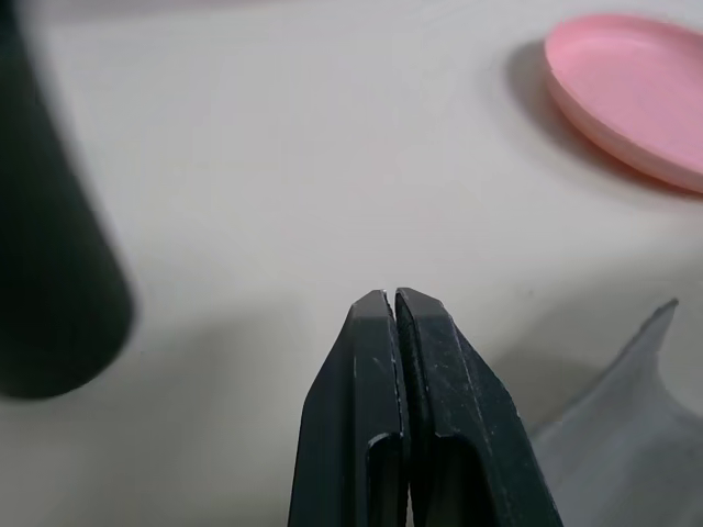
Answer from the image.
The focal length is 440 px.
proximity winner pixel <571, 30> vs pixel <133, 284>:
pixel <133, 284>
range to pixel <673, 425>:
17.0 centimeters
pixel <535, 316> vs pixel <666, 160> closest:
pixel <535, 316>
